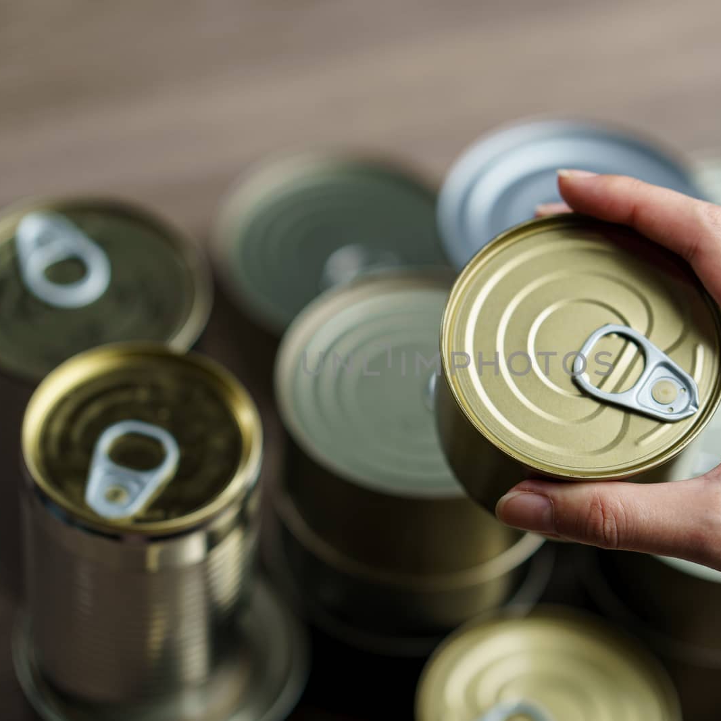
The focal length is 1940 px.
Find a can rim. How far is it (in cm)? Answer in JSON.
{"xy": [525, 457], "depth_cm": 47.2}
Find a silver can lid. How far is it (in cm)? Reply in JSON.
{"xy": [532, 176], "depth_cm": 66.1}
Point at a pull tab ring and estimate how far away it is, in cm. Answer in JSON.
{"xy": [650, 384], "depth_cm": 48.4}
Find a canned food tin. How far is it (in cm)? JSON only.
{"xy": [55, 318], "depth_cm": 60.5}
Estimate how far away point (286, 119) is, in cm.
76.8
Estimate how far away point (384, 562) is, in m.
0.587
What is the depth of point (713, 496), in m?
0.471
